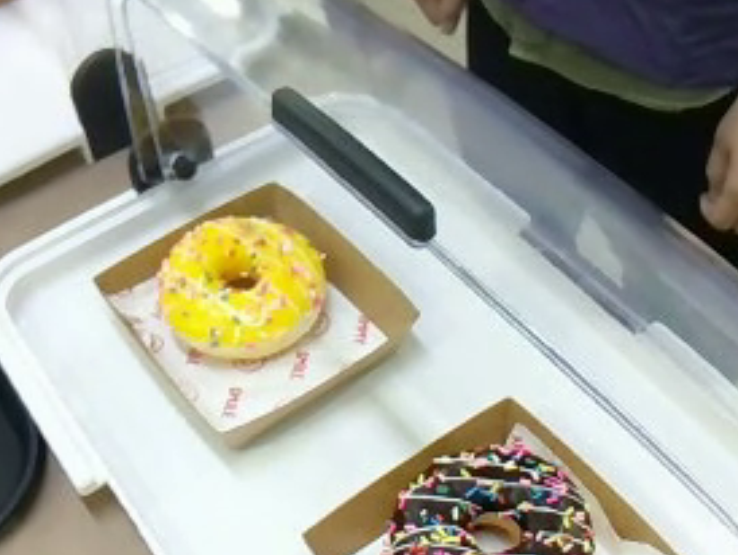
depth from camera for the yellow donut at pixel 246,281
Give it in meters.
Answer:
It's 0.552 m away.
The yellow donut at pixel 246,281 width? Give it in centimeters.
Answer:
About 9.2 cm across.
